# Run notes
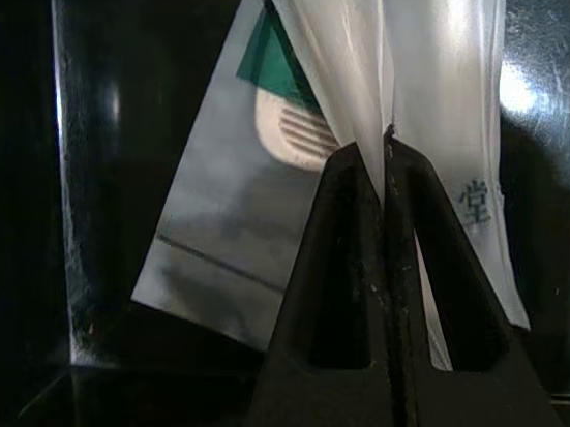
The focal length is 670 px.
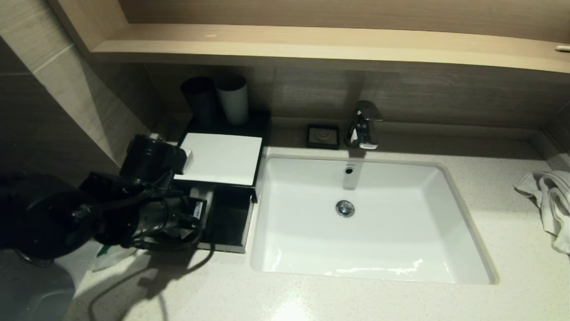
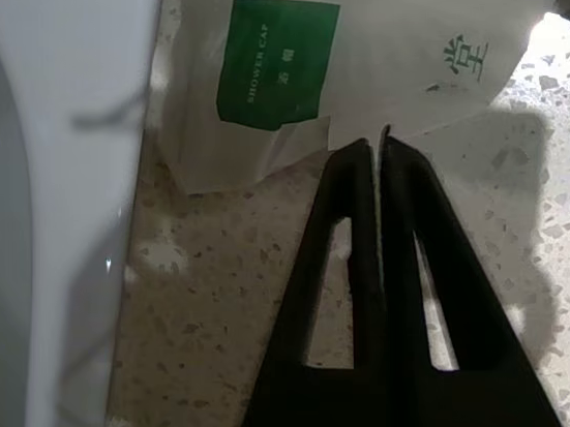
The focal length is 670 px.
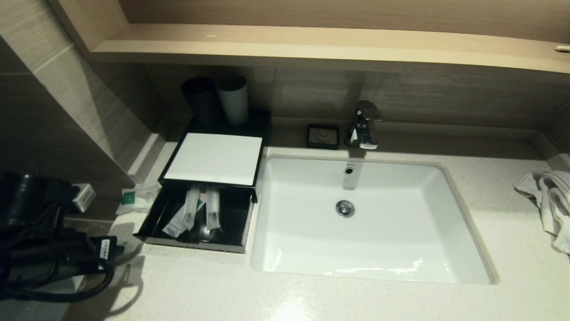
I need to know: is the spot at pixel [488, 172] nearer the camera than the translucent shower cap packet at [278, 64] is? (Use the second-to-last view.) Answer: No
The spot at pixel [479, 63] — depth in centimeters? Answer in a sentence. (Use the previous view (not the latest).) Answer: It's 13.5 centimeters away.
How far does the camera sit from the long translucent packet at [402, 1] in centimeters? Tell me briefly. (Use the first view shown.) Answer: Roughly 13.7 centimeters from the viewpoint.
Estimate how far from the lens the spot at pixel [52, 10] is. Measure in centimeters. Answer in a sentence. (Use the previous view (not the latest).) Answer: The camera is 41.7 centimeters from the spot at pixel [52, 10].
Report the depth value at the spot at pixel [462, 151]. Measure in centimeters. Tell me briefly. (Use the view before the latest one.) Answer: Estimated at 17.6 centimeters.
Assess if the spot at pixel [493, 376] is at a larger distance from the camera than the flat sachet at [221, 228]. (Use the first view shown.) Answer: No
